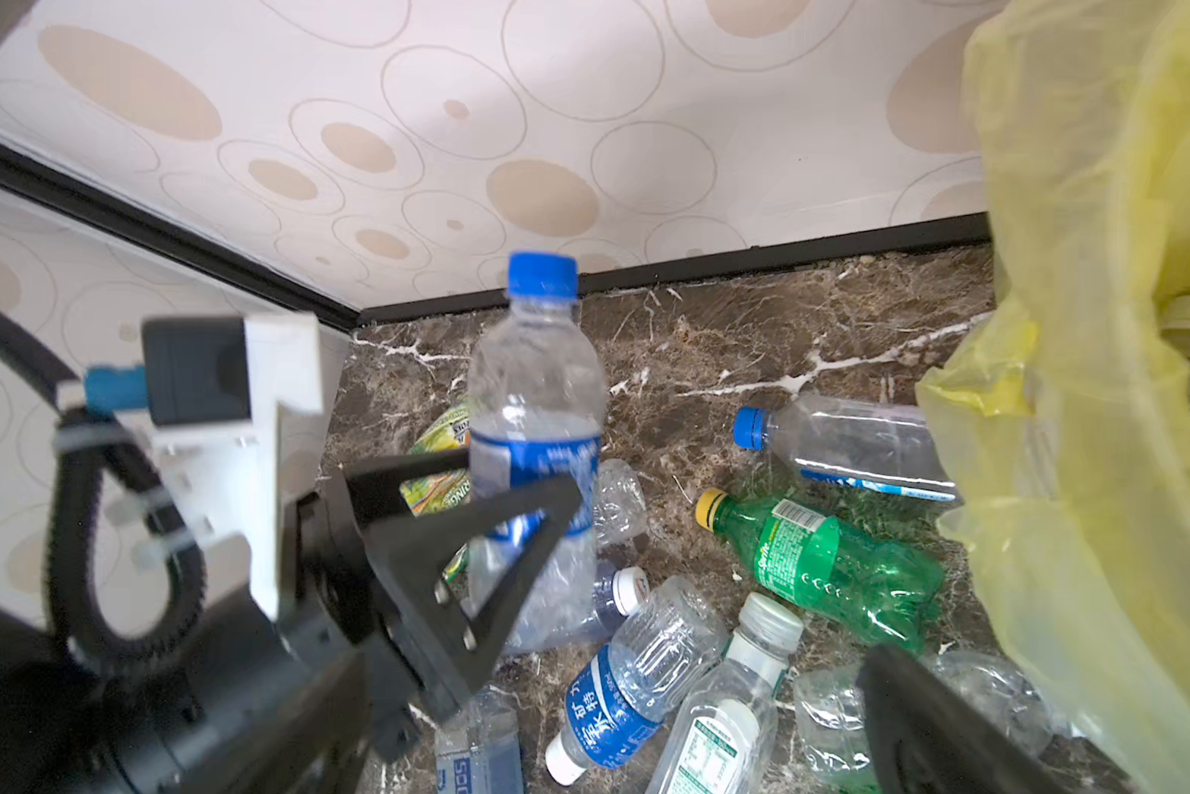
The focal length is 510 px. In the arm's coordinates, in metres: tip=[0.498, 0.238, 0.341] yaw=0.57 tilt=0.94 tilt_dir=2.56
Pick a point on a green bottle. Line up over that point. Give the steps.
Green bottle: pixel (867, 582)
Spot straight below the gripper: (826, 612)
Error right in the picture ≈ 0.027 m
Error up in the picture ≈ 0.016 m
Picture right, in the arm's axes = (cos(yaw), sin(yaw)) = (cos(0.57), sin(0.57)) = (0.842, 0.540)
Picture up, in the arm's axes = (-sin(yaw), cos(yaw)) = (-0.540, 0.842)
Move = error right * picture right + error up * picture up = 0.027 * (0.842, 0.540) + 0.016 * (-0.540, 0.842) = (0.014, 0.028) m
Target = tip + move = (0.498, 0.238) + (0.014, 0.028) = (0.512, 0.266) m
Length of the move = sqrt(0.014^2 + 0.028^2) = 0.031 m
Lined up before moving (within 0.02 m)? 0.031 >= 0.02, so no
